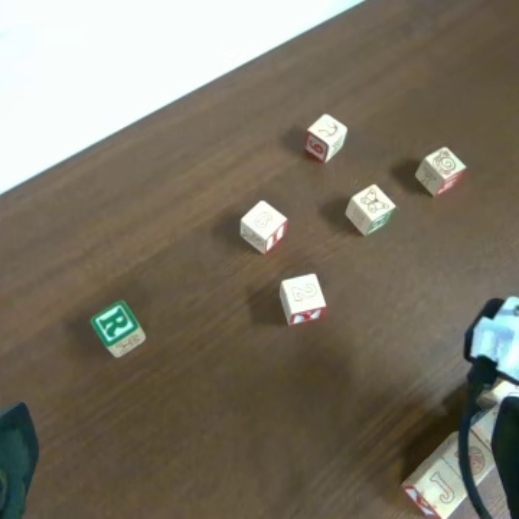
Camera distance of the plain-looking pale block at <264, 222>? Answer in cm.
41.9
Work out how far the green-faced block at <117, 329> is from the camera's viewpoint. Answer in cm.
37.0
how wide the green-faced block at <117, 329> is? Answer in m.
0.030
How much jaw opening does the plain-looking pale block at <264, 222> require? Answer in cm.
3.8
